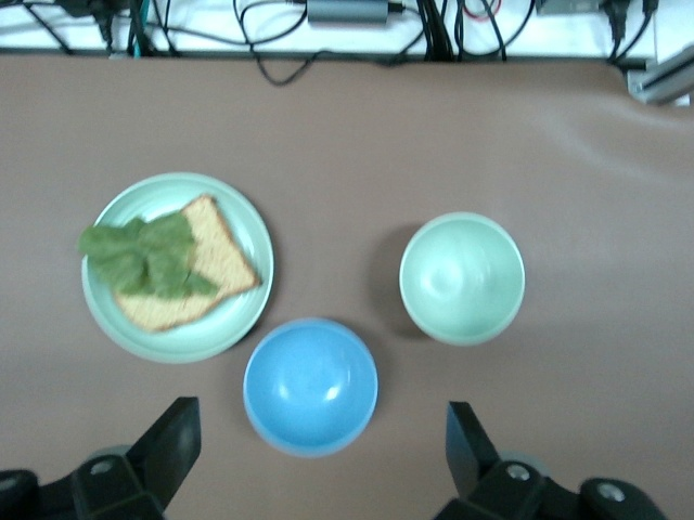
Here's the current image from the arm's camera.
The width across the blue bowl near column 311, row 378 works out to 136 millimetres.
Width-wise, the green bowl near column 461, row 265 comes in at 132 millimetres.
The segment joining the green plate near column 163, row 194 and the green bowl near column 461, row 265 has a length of 343 millimetres.
